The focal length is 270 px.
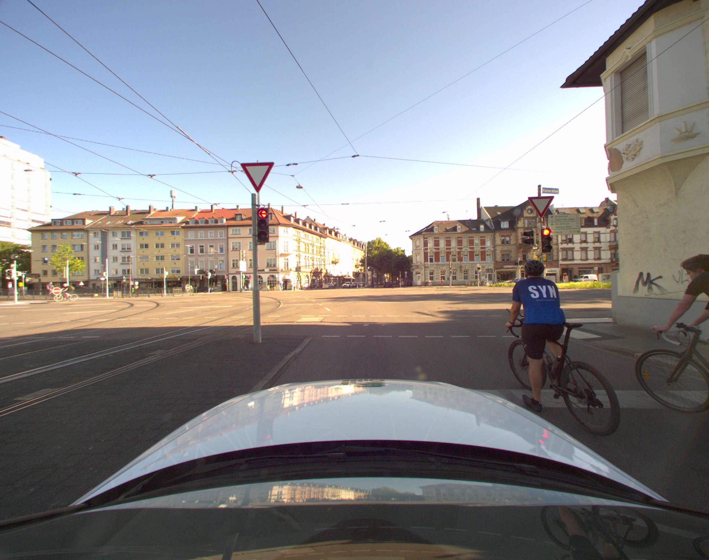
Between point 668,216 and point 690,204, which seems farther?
point 668,216

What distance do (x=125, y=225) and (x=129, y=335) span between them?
69.7m

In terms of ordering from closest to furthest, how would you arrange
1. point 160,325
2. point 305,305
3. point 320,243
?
1. point 160,325
2. point 305,305
3. point 320,243

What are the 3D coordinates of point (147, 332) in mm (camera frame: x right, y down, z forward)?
(-6215, 1569, 7777)

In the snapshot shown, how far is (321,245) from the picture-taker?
7413 centimetres

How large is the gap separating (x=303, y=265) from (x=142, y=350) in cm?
5374

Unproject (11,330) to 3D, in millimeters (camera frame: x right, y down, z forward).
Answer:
(-11772, 1730, 8986)

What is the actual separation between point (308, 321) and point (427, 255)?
51.5m

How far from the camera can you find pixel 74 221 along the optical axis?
196 ft

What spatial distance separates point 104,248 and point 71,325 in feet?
220

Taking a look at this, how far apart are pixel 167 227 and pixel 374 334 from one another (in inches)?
2623

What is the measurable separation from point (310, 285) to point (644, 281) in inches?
2527

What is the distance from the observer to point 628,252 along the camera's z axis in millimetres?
7291

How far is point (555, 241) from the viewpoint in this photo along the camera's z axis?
5701cm

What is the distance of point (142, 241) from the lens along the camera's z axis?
58562 millimetres

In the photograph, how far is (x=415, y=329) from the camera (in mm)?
7920

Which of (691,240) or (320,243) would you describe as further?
(320,243)

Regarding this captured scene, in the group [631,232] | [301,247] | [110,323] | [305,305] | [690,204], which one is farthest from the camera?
[301,247]

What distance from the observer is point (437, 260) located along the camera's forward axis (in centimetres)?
5745

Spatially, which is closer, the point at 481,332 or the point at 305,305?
the point at 481,332

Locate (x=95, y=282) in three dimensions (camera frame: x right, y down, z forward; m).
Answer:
(-58.38, 0.87, 58.57)

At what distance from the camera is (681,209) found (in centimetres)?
602

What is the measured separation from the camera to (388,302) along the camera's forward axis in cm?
1677
